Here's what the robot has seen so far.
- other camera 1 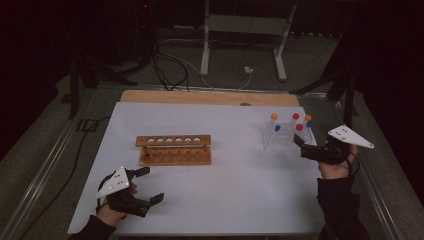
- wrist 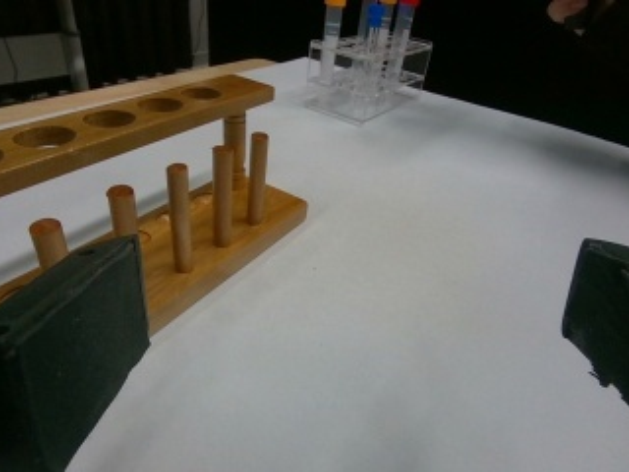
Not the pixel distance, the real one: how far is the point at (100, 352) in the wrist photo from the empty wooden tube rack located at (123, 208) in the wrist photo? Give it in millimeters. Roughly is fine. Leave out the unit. 110
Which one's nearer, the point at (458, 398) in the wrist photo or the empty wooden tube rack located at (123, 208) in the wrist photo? empty wooden tube rack located at (123, 208) in the wrist photo
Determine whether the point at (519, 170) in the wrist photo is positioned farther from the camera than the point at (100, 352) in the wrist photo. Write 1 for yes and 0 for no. 1
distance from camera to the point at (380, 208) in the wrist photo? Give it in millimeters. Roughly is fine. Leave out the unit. 326
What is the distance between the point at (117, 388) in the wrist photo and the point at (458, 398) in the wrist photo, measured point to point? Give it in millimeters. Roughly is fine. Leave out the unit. 163
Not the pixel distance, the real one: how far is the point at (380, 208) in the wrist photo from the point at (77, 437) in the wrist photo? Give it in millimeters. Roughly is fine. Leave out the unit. 280
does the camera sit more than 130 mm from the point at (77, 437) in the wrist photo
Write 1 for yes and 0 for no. 0
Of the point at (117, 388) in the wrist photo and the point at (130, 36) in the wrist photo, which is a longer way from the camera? point at (130, 36) in the wrist photo
